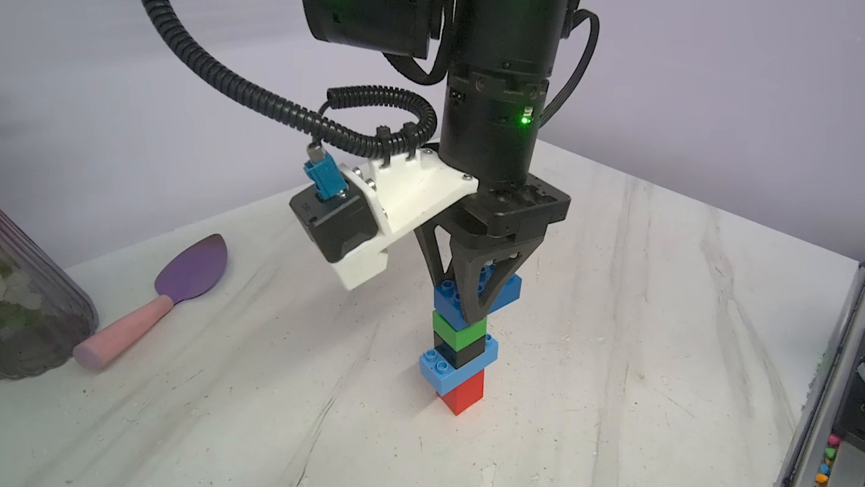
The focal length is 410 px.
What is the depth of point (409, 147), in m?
0.221
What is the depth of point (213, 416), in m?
0.362
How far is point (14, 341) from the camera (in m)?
0.365
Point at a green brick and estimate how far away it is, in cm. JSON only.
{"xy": [459, 339], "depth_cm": 31.3}
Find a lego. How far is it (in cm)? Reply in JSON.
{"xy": [447, 377], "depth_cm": 33.6}
